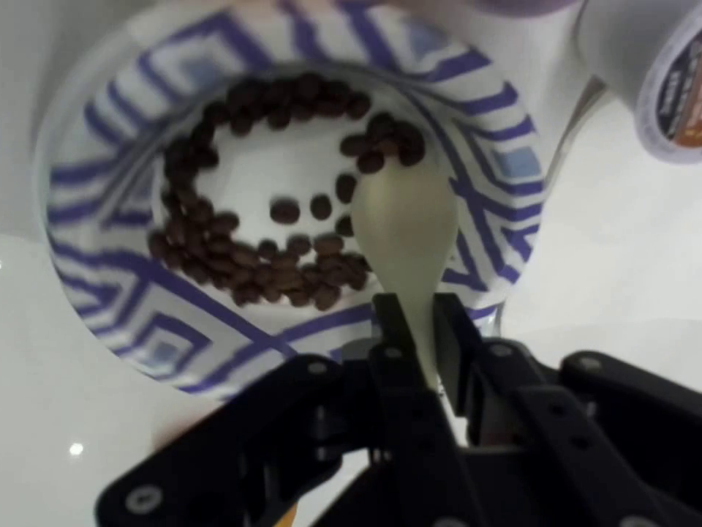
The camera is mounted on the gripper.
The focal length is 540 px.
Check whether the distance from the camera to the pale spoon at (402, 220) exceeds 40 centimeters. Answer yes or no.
no

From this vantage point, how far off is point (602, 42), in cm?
16.3

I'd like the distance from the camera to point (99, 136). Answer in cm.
13.8

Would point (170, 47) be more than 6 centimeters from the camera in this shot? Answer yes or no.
yes

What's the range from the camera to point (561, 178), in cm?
21.6

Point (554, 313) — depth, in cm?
27.8

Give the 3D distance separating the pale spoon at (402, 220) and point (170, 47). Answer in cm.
9.1

